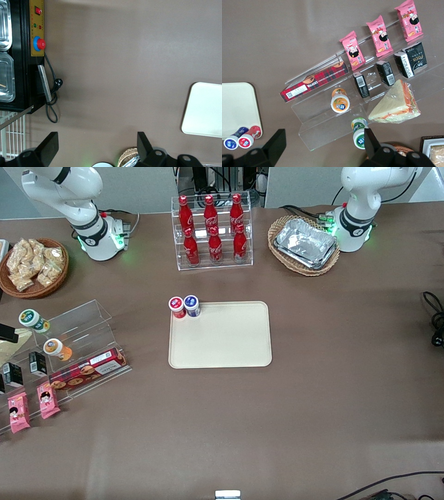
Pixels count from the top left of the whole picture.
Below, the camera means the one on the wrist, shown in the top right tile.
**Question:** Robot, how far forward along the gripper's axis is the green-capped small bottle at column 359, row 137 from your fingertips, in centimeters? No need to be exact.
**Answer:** 18 cm or so.

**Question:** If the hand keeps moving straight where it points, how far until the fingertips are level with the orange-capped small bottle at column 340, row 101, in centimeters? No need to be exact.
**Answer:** Looks like 23 cm.

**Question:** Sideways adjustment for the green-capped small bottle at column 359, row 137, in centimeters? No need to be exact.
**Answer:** Approximately 8 cm to the right.

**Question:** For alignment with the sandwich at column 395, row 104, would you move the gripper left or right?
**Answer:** From what I can see, right.

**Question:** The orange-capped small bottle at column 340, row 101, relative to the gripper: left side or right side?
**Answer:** That's right.

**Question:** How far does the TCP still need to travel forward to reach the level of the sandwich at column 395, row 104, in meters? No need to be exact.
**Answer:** Around 0.18 m forward.

